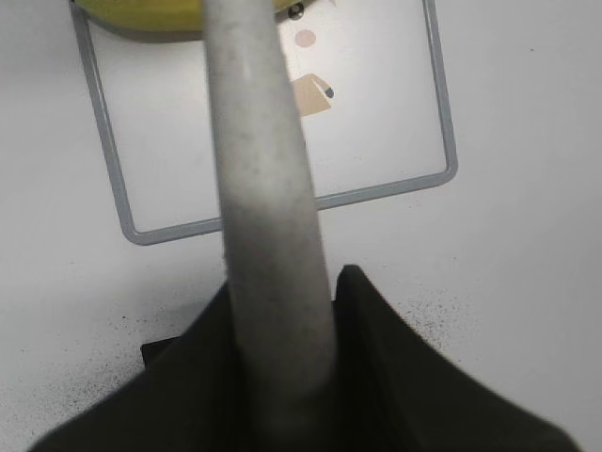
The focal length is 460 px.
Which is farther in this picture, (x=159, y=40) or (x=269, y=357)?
(x=159, y=40)

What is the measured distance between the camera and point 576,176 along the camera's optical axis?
31.6cm

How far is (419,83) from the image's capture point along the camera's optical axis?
0.298 m

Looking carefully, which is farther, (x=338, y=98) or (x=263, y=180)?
(x=338, y=98)

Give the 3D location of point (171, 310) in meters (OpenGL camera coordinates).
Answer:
(-0.085, -0.066, -0.300)

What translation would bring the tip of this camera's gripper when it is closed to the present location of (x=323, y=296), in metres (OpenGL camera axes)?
(0.005, 0.010, 0.037)

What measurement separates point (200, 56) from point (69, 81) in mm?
80

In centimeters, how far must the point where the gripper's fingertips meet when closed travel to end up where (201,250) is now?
18.8

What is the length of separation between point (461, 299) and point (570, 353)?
9.0cm

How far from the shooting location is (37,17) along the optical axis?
0.903ft

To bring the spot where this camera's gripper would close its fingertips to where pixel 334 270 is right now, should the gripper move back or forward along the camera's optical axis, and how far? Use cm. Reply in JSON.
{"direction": "forward", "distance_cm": 18.7}

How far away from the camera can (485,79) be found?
11.97 inches

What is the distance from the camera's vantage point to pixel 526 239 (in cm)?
31.7

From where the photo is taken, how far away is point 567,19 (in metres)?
0.304

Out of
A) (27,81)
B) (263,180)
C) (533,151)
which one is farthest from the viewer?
(533,151)

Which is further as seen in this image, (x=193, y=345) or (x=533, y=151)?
(x=533, y=151)

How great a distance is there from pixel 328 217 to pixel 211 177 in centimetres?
8.0

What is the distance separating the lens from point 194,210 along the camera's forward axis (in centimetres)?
29.0

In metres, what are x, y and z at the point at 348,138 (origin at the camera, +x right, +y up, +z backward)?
(0.029, 0.045, -0.296)

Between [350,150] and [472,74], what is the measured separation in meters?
0.094

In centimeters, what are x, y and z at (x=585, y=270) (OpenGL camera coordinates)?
(19.6, -4.3, -32.4)

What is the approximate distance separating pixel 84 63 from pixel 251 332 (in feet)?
0.838

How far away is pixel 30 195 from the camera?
0.284 m

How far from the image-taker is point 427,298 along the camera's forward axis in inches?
12.42

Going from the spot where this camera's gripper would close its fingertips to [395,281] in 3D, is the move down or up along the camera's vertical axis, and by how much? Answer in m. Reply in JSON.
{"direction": "down", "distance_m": 0.023}

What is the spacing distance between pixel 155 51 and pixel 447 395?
26.9cm

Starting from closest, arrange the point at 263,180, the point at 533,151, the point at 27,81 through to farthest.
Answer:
the point at 263,180
the point at 27,81
the point at 533,151
